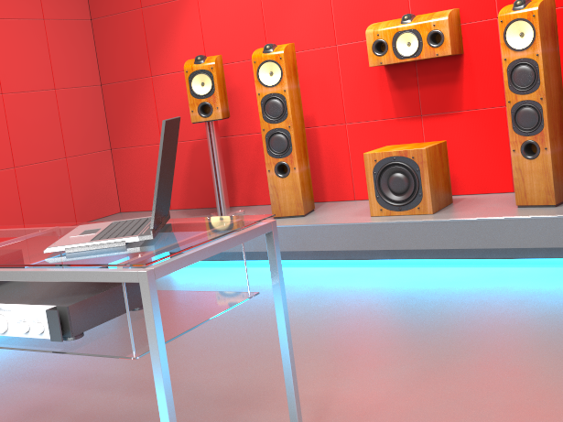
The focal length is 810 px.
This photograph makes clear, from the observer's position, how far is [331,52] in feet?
17.0

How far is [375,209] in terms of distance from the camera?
4.58 metres

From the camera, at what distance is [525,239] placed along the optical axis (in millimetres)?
4033

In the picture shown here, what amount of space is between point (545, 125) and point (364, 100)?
131 centimetres

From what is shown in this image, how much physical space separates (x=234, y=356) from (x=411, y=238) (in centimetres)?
146

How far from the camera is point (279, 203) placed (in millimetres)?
4934

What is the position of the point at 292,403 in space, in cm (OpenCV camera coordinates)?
(3, 51, 219)

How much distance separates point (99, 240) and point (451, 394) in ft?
4.18

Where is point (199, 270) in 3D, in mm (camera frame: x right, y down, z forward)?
(-506, 365, 4961)

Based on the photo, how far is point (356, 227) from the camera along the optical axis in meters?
4.46

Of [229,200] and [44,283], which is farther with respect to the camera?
[229,200]

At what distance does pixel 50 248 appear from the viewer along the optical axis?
1.93 m

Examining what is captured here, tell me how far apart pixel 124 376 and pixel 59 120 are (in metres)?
3.10

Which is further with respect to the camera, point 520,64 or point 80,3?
point 80,3

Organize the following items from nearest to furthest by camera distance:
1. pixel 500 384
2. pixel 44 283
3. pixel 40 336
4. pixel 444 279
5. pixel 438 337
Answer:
pixel 40 336 < pixel 44 283 < pixel 500 384 < pixel 438 337 < pixel 444 279

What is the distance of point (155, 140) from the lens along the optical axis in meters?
6.00

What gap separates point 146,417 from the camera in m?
2.68

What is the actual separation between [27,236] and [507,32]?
110 inches

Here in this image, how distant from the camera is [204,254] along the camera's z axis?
1849 mm

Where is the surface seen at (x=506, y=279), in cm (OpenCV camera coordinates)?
(105, 32, 389)

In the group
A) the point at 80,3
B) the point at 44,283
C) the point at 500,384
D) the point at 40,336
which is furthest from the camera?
the point at 80,3

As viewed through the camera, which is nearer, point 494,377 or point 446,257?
point 494,377

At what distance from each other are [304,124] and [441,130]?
822mm
